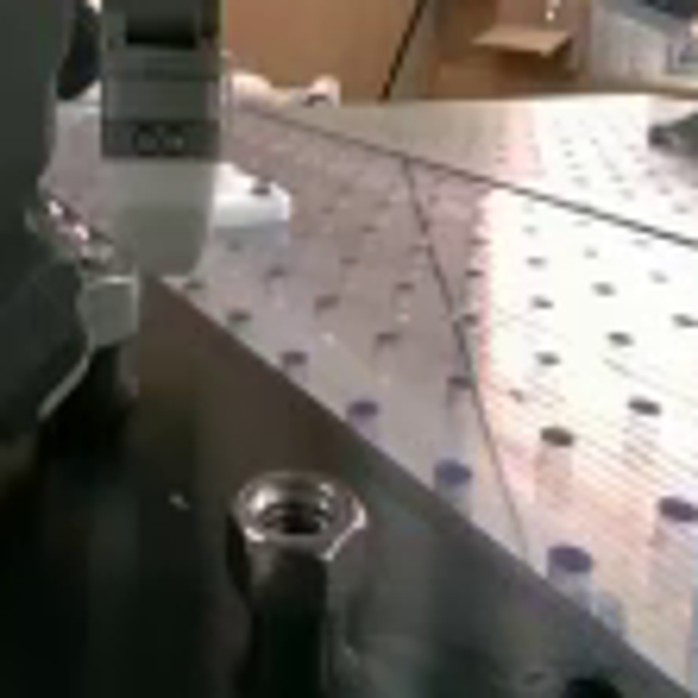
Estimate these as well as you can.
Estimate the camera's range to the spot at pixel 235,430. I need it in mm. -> 138 millimeters.
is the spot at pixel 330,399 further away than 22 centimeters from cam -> No.
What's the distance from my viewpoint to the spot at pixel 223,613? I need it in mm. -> 100 millimeters.
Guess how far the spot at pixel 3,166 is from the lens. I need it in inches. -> 3.2 inches.
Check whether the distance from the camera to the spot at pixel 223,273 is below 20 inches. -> Yes.
